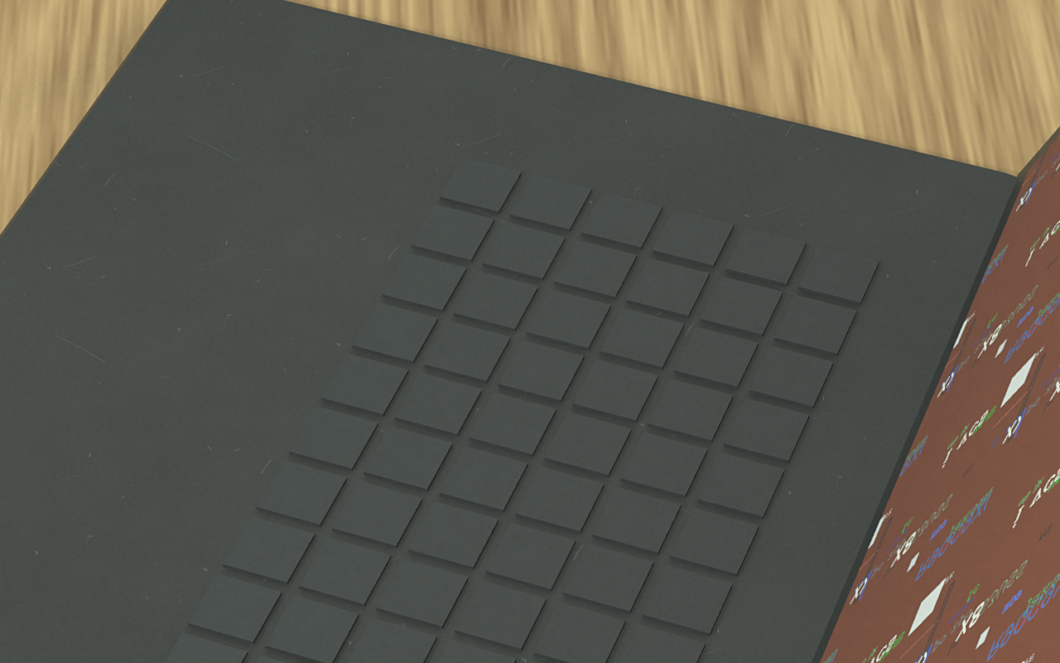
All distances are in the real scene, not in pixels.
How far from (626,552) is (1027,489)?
0.484 feet

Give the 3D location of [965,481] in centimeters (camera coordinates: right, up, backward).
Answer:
(9.2, -3.2, -77.4)

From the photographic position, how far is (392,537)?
844 mm

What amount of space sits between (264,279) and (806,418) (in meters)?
0.140

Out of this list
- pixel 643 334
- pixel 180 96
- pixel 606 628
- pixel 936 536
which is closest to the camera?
pixel 936 536

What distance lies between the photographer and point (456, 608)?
829 mm

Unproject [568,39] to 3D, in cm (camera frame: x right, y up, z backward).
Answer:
(1.0, 7.9, -99.1)

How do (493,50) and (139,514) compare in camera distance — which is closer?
(139,514)

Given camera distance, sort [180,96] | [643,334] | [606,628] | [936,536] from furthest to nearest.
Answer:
[180,96] > [643,334] > [606,628] > [936,536]

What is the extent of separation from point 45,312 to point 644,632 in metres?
0.179

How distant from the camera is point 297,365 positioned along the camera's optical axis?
0.886 metres

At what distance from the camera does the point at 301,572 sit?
32.98 inches

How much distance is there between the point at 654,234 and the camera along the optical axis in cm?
91.8

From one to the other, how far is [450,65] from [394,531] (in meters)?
0.167

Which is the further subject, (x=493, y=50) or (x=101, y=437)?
(x=493, y=50)

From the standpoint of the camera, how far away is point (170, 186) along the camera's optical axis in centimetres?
93.2

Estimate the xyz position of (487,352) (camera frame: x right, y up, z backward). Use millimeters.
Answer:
(-10, -5, -887)

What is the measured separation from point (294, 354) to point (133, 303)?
4.4 cm

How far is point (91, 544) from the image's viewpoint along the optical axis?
84.4cm

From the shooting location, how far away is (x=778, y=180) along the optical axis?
932 millimetres

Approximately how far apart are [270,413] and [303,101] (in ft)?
0.372

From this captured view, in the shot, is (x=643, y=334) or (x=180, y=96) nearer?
(x=643, y=334)

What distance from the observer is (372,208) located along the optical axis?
3.037ft
